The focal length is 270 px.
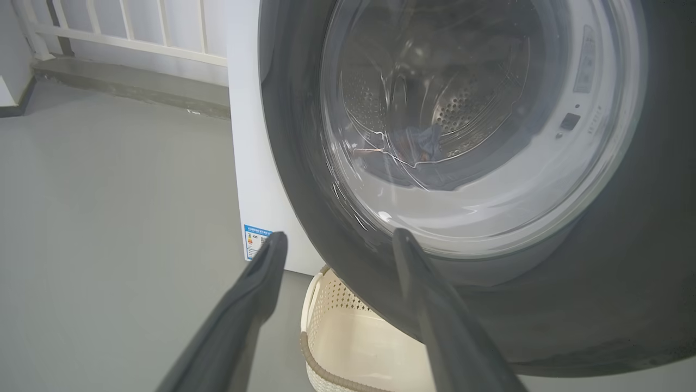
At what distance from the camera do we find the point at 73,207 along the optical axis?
0.635 m

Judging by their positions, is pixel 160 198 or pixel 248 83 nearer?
pixel 248 83

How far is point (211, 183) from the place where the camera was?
769 millimetres

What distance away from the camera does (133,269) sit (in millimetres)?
545

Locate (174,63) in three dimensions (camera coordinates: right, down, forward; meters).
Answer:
(-0.647, -0.480, 0.991)

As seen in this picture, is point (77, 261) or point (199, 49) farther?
point (199, 49)

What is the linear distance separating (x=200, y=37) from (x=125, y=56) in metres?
0.356

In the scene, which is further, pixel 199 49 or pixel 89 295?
pixel 199 49

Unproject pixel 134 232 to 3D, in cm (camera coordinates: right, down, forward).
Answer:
(-49.7, 9.8, 61.6)

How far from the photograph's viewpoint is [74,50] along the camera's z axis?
0.991 m

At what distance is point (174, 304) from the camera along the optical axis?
50.1 cm

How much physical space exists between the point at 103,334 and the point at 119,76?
3.151 feet

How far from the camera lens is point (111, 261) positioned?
0.550m

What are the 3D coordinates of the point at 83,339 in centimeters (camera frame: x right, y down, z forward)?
(-43.8, 24.9, 42.3)

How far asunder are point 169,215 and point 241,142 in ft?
1.343

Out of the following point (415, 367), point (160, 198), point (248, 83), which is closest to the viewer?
point (248, 83)

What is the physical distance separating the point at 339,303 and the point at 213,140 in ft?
2.266

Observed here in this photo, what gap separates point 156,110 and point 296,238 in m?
0.855

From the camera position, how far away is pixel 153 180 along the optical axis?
73.9cm

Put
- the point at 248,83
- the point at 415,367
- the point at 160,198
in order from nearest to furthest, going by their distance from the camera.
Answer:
the point at 248,83
the point at 415,367
the point at 160,198

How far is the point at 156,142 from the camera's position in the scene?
2.781ft

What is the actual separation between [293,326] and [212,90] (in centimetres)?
89.8

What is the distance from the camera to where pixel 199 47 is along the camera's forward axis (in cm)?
92.7
